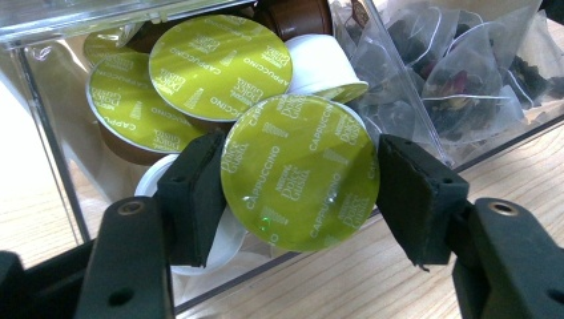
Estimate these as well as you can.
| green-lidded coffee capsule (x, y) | (x=299, y=181) |
